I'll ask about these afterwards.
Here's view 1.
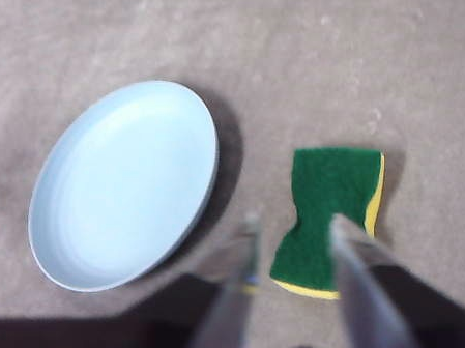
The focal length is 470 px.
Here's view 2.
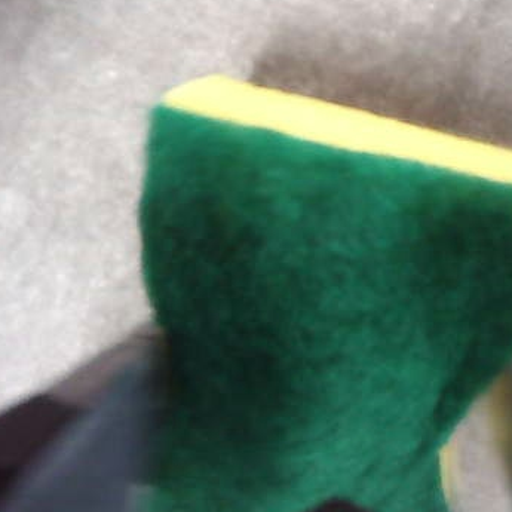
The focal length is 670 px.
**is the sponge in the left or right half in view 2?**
right

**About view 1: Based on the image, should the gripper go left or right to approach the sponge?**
right

